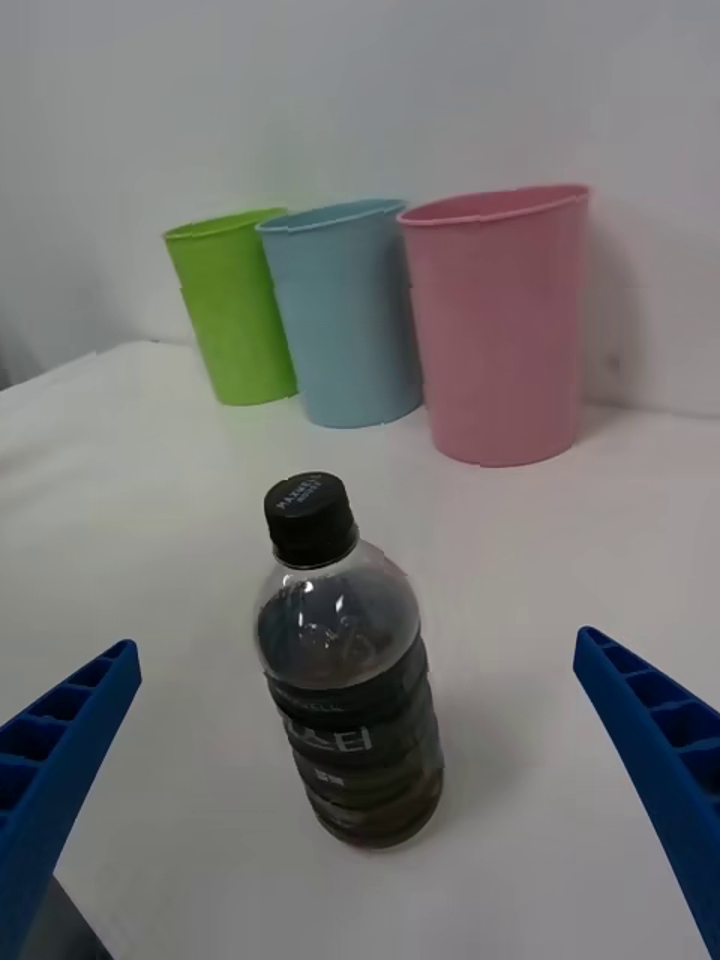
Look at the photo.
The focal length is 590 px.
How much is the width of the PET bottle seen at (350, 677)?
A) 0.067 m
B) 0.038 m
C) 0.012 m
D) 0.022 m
A)
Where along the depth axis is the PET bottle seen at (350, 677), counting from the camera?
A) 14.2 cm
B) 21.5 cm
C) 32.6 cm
B)
